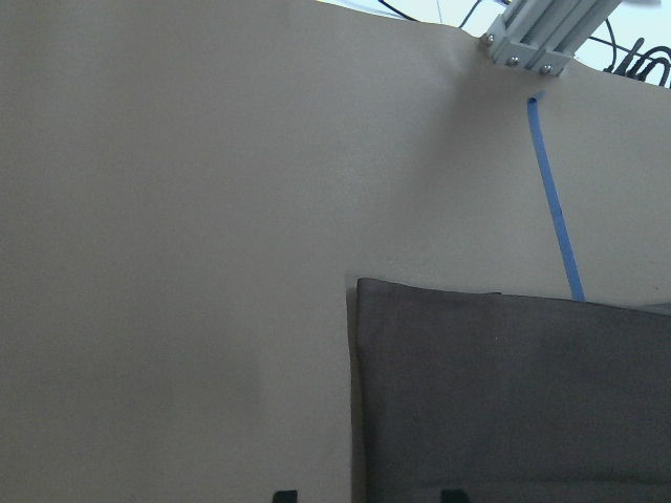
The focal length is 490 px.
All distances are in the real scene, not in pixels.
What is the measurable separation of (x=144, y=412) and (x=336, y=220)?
147 mm

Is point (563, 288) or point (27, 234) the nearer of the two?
point (27, 234)

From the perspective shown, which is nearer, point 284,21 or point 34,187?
point 34,187

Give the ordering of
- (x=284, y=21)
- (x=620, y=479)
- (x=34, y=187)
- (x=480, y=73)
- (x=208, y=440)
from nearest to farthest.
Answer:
(x=208, y=440) < (x=34, y=187) < (x=620, y=479) < (x=284, y=21) < (x=480, y=73)

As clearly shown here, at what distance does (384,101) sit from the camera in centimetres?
35.0

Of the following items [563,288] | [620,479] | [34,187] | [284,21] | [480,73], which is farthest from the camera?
[480,73]

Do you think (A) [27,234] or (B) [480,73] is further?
(B) [480,73]

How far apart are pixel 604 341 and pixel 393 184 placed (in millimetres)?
170

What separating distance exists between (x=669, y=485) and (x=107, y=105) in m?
0.399

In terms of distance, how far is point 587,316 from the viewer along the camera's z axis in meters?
0.319

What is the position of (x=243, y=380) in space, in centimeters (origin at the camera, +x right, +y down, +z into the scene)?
(-4.6, 6.3, 24.1)

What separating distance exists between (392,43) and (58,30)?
0.756 feet

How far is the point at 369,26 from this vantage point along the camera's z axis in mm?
379

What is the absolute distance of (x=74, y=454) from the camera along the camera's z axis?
0.683 feet

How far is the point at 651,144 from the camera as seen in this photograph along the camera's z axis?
423mm

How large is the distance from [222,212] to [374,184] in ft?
0.328

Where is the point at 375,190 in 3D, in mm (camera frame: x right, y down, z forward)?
(26, -41, 315)

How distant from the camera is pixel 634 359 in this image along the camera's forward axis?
31.6 centimetres

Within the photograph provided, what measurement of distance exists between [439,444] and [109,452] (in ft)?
0.522

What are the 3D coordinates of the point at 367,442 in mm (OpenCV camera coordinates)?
(16, 95, 245)

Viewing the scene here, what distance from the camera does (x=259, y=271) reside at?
26.8 centimetres

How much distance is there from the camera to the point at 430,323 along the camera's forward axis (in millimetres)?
284

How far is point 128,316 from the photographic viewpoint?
0.238 m
